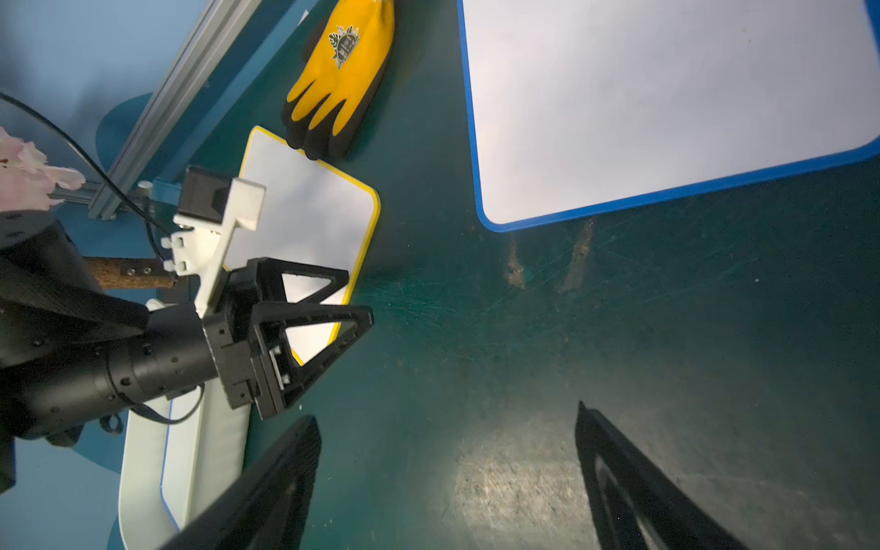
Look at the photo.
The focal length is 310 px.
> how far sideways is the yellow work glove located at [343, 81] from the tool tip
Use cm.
10.1 cm left
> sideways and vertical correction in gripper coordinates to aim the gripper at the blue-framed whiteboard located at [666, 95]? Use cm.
13.5 cm right, 8.9 cm up
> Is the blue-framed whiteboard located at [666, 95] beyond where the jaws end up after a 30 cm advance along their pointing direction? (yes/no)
no
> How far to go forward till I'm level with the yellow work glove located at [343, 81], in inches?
11.6 in
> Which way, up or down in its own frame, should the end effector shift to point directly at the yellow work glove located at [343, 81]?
up
